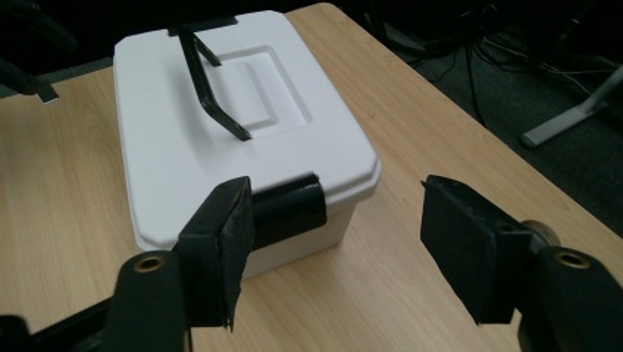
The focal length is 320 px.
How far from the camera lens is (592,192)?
3.899 ft

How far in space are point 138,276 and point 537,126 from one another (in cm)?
167.4

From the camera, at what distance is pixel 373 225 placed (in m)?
0.359

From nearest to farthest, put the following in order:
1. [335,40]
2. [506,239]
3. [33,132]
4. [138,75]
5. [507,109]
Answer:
[506,239], [138,75], [33,132], [335,40], [507,109]

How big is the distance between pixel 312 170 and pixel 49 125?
418 millimetres

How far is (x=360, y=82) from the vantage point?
0.497 m

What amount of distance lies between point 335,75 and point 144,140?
1.115 feet

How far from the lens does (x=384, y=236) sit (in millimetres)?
351

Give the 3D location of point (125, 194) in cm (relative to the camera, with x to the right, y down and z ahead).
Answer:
(-21.9, 2.2, 37.5)

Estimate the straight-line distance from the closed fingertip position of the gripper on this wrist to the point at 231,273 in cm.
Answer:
5.0

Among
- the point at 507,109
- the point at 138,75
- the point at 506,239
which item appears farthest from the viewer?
the point at 507,109

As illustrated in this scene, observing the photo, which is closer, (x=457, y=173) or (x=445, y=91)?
(x=457, y=173)

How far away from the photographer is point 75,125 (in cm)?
43.3

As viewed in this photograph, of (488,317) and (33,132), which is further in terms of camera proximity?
(33,132)

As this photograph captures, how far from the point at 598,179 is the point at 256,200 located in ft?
5.017

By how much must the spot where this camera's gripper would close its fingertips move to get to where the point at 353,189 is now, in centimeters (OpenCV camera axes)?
(2.1, 0.4, 11.6)

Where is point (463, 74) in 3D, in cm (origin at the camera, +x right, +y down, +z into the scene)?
(75.0, -50.1, 156.3)

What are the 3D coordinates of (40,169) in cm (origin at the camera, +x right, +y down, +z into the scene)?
(-33.5, -0.8, 39.2)

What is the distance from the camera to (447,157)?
41.8 centimetres

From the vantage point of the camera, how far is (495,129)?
1.361 meters

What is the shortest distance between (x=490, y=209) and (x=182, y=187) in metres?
0.193

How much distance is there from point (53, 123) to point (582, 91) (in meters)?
1.980

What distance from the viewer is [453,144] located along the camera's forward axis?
0.431m

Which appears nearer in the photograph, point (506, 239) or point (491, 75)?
point (506, 239)

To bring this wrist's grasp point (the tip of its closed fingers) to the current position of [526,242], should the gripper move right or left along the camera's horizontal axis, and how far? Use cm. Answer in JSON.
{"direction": "right", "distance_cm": 3.6}

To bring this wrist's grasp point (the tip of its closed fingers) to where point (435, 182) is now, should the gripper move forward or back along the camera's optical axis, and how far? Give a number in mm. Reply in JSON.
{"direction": "back", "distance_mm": 21}

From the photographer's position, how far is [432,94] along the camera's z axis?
0.486 meters
